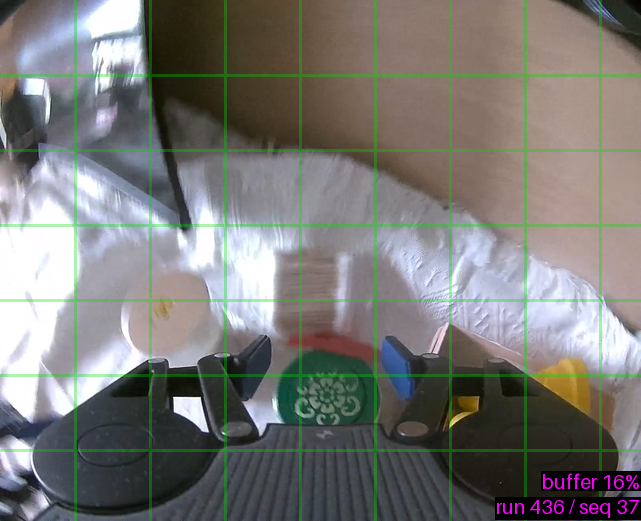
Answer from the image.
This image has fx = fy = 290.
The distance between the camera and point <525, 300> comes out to 26 cm.
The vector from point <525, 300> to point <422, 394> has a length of 27 cm.
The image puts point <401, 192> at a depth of 29 cm.
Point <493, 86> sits 18 cm from the camera.
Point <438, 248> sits 29 cm from the camera.
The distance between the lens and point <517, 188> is 23 cm.
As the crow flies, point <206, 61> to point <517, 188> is 38 cm.
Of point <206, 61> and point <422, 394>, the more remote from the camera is point <206, 61>.
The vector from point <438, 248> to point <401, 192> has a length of 7 cm.
